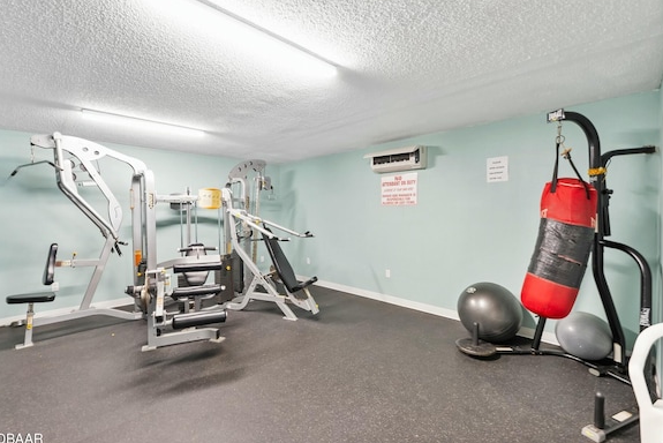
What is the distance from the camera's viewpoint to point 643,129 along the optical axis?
8.00ft

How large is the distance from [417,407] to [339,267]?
116 inches

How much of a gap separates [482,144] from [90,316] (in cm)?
489

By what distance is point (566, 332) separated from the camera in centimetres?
245

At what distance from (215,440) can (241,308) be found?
2.19 meters

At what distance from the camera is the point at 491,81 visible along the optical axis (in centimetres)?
220

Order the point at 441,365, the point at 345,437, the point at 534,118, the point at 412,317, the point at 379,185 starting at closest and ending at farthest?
the point at 345,437, the point at 441,365, the point at 534,118, the point at 412,317, the point at 379,185

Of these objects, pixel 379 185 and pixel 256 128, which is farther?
pixel 379 185

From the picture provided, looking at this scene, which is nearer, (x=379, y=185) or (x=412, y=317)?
(x=412, y=317)

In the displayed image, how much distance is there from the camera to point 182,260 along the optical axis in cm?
289

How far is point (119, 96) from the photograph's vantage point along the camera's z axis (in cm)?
228

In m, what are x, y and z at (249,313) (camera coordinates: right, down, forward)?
(-1.03, 1.13, 3.68)

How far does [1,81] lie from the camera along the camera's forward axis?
6.40 ft

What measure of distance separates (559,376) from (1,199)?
17.9 feet

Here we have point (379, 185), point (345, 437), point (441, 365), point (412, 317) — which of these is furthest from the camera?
point (379, 185)

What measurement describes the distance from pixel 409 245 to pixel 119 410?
3223 mm

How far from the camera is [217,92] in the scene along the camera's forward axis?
7.45 feet

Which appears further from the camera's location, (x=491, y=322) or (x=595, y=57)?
(x=491, y=322)

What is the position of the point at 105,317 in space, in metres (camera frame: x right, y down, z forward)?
(-2.69, 1.14, 3.45)

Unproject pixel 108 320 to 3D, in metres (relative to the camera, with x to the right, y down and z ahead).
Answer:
(-2.59, 1.14, 3.37)

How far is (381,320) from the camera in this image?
3.44 m

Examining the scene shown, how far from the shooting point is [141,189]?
3334 mm

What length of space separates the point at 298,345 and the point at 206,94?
7.53 feet
